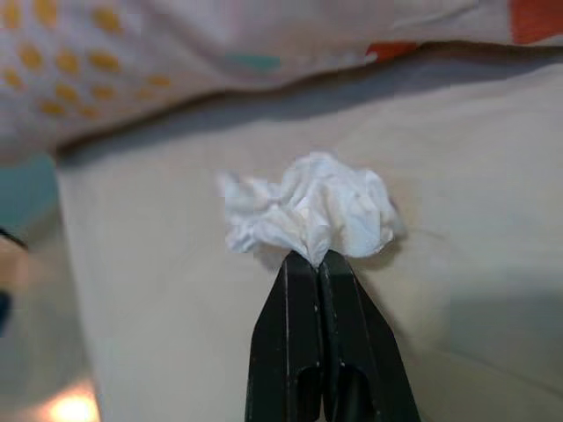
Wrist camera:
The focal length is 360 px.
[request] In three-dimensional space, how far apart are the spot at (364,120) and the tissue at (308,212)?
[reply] 4 inches.
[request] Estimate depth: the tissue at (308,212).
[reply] 4 inches.
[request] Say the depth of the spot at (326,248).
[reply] 4 inches.
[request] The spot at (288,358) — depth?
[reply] 3 inches.
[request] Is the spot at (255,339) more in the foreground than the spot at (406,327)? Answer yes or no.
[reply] Yes.
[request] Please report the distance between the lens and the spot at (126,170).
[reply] 11 inches.
